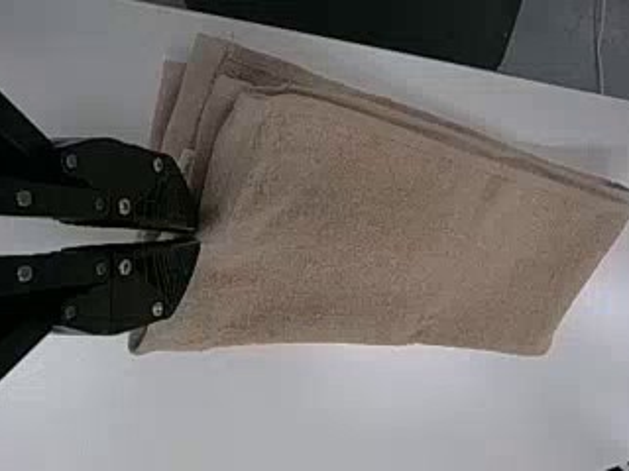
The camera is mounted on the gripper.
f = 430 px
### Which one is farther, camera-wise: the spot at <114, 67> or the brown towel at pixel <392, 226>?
The brown towel at pixel <392, 226>.

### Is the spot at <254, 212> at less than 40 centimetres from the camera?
Yes.

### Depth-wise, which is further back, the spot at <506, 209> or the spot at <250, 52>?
The spot at <506, 209>.

